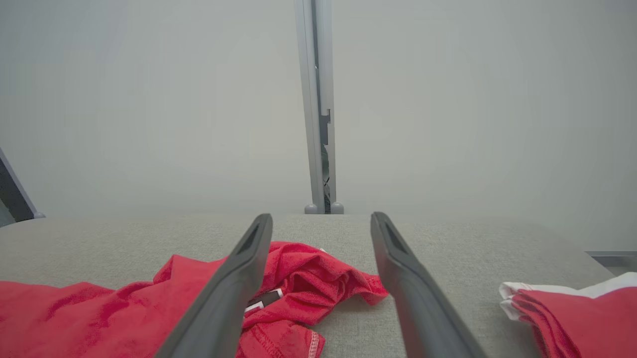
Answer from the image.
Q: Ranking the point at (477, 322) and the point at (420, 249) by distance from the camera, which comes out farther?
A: The point at (420, 249) sits farther back.
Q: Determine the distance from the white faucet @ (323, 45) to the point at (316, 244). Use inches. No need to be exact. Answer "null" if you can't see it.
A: null
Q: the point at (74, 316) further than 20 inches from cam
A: no
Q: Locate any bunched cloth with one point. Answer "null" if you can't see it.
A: (308, 279)
